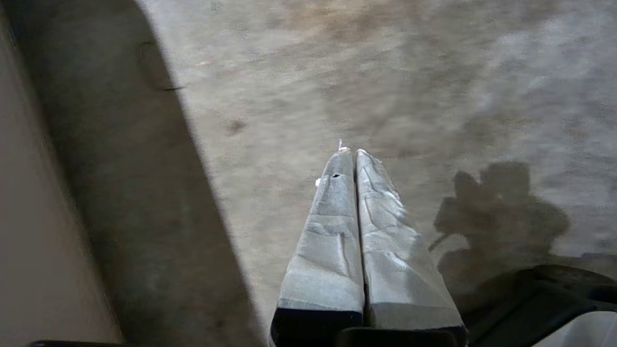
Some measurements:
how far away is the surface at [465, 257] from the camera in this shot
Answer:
55.0 centimetres
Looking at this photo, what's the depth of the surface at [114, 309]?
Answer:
59.7 centimetres
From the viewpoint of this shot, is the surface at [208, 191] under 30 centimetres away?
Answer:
Nope
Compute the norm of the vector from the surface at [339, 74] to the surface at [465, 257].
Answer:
35.5 centimetres
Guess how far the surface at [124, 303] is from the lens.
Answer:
59.5 centimetres
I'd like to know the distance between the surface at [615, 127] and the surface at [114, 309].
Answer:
86.3 centimetres
